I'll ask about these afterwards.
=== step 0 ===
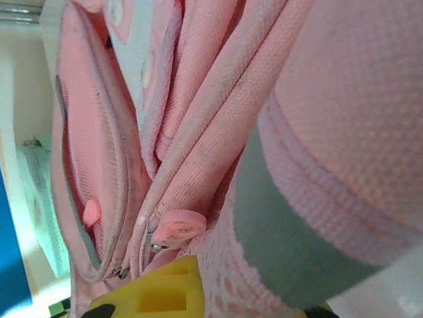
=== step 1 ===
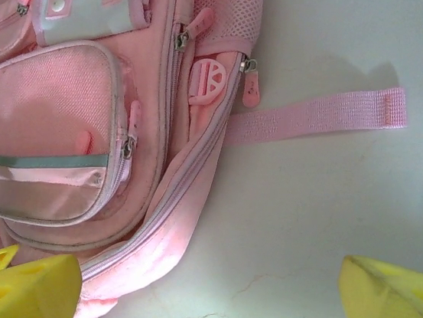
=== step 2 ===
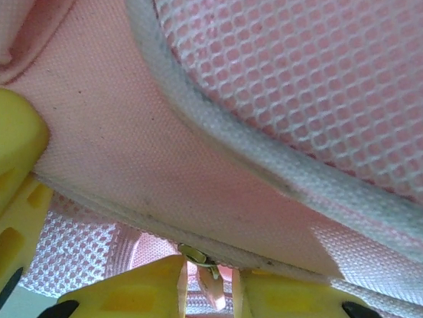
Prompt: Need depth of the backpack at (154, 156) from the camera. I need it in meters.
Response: 0.068 meters.

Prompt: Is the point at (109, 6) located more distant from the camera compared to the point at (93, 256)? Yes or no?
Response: No.

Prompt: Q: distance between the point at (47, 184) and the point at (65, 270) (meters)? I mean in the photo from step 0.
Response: 0.151 meters.

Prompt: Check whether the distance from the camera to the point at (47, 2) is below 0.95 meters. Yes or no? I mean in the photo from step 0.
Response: Yes.

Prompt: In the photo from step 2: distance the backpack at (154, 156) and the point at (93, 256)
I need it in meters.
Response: 0.048 meters.

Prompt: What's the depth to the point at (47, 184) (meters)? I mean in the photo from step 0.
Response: 0.458 meters.

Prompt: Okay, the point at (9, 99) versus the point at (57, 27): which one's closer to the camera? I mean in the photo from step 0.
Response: The point at (57, 27).

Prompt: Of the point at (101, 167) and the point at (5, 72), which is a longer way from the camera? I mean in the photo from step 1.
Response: The point at (5, 72).

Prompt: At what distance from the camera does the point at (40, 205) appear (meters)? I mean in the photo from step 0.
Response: 0.464 meters.

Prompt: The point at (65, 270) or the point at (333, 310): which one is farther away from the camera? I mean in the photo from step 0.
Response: The point at (65, 270).

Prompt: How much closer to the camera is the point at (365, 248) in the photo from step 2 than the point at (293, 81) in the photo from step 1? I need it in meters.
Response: 0.161 meters.

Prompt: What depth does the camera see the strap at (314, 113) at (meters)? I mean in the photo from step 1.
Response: 0.219 meters.

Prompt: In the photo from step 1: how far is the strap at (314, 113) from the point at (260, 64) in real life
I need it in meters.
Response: 0.062 meters.

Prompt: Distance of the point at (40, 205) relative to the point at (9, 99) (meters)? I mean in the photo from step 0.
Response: 0.313 meters.

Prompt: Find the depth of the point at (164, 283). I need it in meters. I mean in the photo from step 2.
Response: 0.071 meters.

